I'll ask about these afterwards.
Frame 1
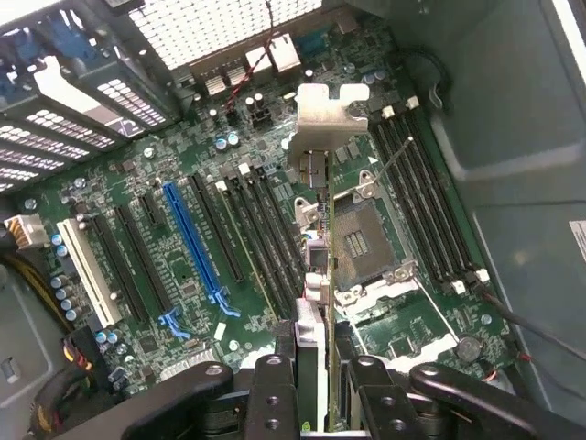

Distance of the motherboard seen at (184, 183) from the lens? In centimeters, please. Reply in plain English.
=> That's 28.0 centimeters.
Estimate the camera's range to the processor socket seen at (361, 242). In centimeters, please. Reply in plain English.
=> It's about 28.5 centimeters away.
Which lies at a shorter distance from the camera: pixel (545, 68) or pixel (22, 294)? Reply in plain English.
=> Should be pixel (545, 68).
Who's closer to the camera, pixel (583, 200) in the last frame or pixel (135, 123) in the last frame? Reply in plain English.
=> Pretty sure it's pixel (583, 200) in the last frame.
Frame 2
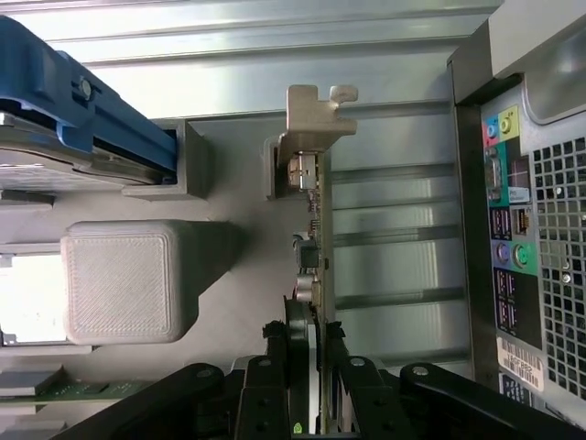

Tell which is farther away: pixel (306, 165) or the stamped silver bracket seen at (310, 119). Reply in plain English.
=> That's pixel (306, 165).
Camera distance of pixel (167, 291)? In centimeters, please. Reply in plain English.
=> Pixel (167, 291) sits about 8.0 centimeters away.
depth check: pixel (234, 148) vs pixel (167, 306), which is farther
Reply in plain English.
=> Probably pixel (234, 148).
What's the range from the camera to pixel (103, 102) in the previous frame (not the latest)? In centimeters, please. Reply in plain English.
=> I'd estimate 20.1 centimeters.
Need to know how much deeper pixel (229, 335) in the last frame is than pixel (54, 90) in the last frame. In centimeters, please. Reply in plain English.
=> Around 14.0 centimeters, I think.
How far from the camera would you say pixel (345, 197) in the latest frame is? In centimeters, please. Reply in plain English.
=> Looks like 22.9 centimeters.
